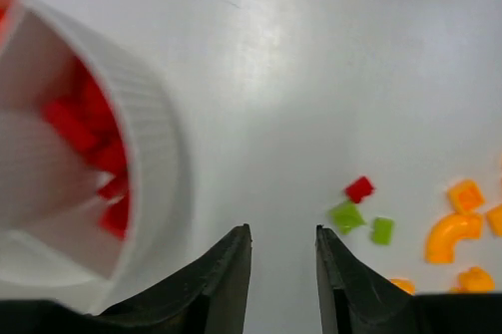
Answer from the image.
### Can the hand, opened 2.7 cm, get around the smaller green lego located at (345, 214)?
Yes

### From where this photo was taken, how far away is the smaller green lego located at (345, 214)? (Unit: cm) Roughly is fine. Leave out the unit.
24

